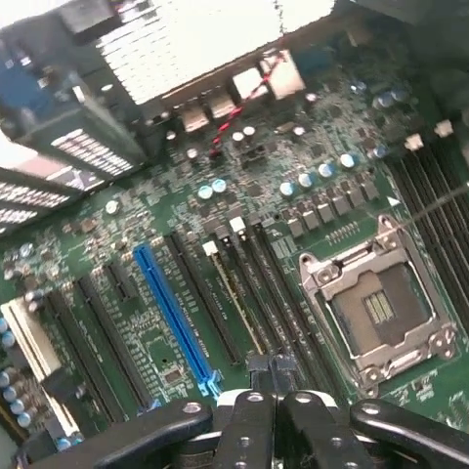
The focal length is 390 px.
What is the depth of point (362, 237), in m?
0.243
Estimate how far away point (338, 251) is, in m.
0.243
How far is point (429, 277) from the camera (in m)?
0.244
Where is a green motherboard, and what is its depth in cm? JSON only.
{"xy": [221, 229], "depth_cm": 22.2}
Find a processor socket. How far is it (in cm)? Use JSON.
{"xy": [375, 295], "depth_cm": 24.2}
